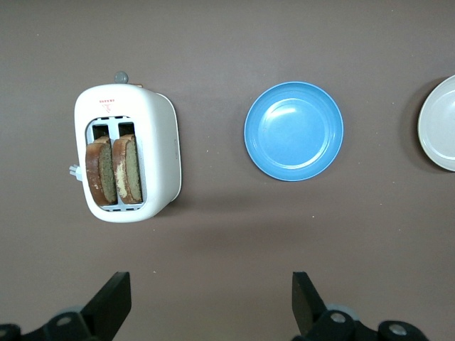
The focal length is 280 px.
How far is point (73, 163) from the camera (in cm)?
59.5
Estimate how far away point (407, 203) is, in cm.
58.6
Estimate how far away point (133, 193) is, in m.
0.407
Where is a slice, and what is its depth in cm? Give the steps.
Pixel: (98, 155)
Edge pixels: (96, 139), (103, 204)
Span in pixels = √((103 − 96)² + (204 − 139)²) = 65 px
Actual span ≈ 9.9 cm
Distance = focal length × actual span ÷ span in pixels = 280 × 9.9 ÷ 65 = 42.6 cm
